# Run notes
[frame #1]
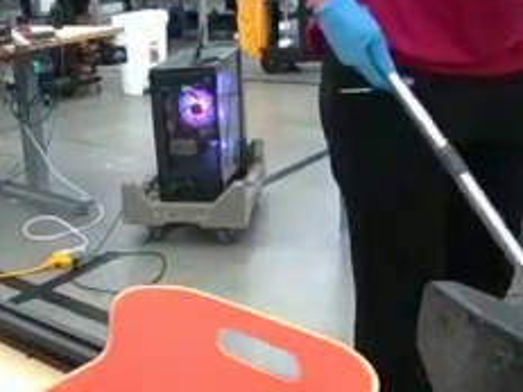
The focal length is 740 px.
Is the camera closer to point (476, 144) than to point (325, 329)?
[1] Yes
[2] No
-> 1
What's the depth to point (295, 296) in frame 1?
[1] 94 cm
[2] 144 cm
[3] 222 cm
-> 3
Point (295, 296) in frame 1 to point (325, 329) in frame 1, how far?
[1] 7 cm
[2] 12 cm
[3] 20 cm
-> 3
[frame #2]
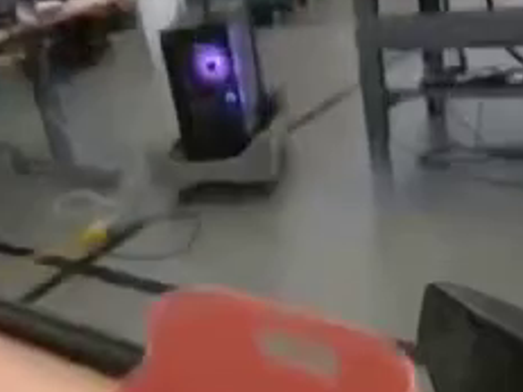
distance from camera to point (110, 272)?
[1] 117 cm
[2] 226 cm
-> 2
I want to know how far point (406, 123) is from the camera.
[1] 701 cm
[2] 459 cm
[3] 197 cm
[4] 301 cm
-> 4
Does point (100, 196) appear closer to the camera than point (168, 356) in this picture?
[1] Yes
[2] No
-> 2
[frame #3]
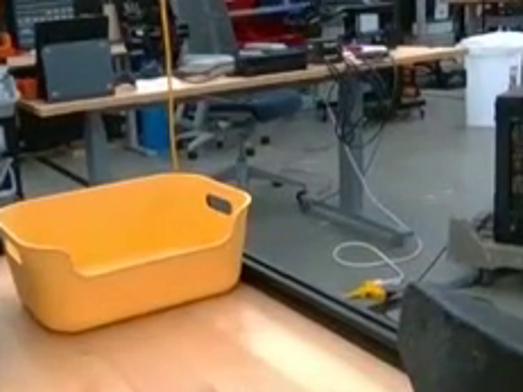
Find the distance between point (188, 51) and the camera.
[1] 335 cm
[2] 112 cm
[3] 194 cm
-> 1
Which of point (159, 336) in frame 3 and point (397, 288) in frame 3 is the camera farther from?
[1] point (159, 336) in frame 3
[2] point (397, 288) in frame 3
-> 2
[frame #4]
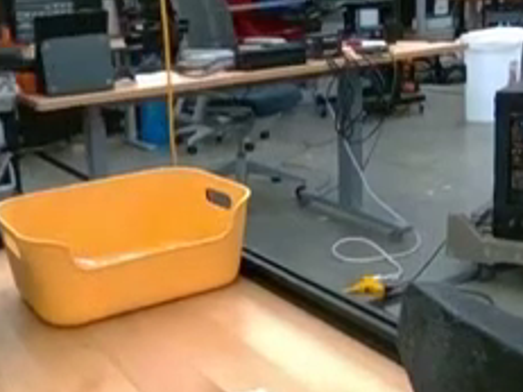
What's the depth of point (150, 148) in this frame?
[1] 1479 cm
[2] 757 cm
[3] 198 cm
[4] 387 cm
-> 4
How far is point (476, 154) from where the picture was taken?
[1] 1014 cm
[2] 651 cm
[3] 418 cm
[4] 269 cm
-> 3
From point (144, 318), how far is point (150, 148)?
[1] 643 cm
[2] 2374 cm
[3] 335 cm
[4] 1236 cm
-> 3
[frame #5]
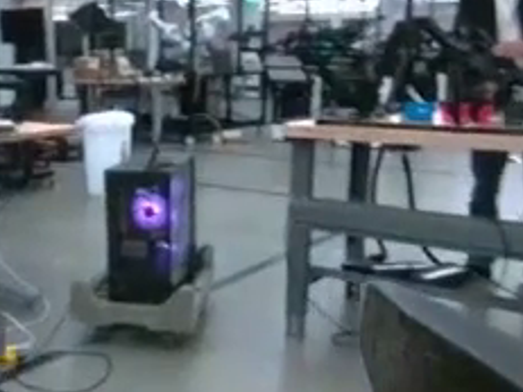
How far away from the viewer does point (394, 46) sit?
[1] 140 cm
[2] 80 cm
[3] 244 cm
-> 3
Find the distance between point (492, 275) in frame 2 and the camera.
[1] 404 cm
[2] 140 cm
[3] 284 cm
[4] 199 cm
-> 4
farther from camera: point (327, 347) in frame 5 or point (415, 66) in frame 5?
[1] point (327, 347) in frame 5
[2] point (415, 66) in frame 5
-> 1
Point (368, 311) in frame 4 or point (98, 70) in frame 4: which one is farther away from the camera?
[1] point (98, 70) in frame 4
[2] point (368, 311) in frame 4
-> 1
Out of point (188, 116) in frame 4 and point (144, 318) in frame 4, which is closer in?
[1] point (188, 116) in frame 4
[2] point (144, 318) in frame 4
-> 2
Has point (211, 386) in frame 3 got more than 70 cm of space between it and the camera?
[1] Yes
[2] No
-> 2
